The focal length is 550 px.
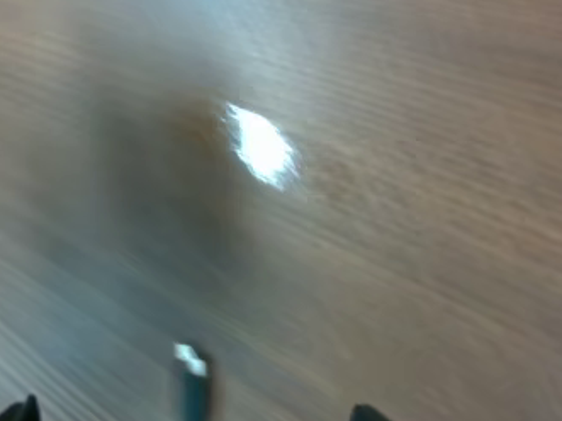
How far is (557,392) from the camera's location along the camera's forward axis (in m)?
0.169

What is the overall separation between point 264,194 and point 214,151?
27 millimetres

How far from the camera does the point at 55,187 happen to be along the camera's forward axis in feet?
0.817

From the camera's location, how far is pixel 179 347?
219mm

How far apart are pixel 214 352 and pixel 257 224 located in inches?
2.08

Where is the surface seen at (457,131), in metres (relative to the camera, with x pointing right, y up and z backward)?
(0.054, 0.024, -0.182)

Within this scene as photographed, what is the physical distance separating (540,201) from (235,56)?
0.116 meters

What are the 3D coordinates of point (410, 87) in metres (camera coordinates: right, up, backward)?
(0.041, 0.040, -0.188)

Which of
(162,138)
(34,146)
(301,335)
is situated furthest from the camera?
(34,146)

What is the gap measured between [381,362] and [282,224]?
0.058 m

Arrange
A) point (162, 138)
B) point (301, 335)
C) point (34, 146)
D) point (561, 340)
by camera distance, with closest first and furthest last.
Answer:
point (561, 340)
point (301, 335)
point (162, 138)
point (34, 146)

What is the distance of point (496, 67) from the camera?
0.179 meters

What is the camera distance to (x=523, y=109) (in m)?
0.175

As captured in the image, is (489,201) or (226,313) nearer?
(489,201)

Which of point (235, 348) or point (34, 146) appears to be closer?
point (235, 348)

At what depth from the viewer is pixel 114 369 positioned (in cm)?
23.2

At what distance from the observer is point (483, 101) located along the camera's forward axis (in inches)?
7.08

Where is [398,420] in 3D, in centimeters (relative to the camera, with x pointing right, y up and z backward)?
(3.7, -6.8, -18.5)

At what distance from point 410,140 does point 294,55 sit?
0.172 feet

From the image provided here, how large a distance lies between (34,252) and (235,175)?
114mm

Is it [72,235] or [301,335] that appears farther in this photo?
[72,235]

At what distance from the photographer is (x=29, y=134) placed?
257mm

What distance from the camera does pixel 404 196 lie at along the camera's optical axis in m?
0.187
